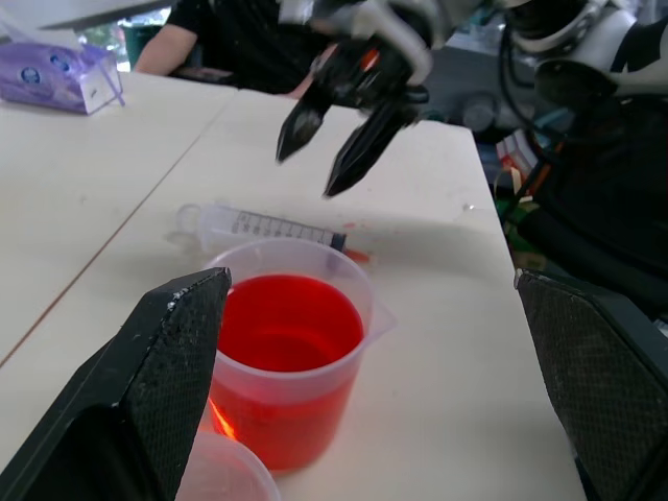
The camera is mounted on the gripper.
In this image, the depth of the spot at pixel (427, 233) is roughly 41.9 cm.
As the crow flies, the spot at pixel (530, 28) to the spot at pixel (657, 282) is 84.4 cm.
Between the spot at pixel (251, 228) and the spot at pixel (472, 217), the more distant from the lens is the spot at pixel (472, 217).
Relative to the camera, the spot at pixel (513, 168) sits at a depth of 133.8 cm.
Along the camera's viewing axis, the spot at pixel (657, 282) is 89.1 cm out.
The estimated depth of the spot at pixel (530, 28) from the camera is 30.6 cm.
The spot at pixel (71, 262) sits 32.0 cm from the camera.
